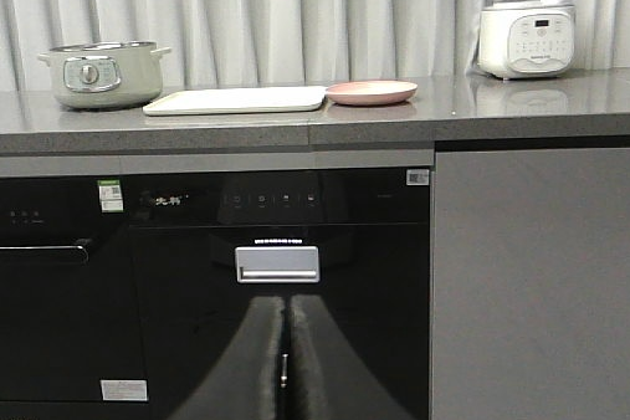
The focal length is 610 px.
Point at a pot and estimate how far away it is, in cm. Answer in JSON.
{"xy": [107, 73], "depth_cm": 132.8}
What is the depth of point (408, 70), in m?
1.707
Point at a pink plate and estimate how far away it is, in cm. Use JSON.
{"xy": [405, 88], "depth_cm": 133.3}
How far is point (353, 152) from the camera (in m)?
1.128
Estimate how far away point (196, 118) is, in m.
1.225
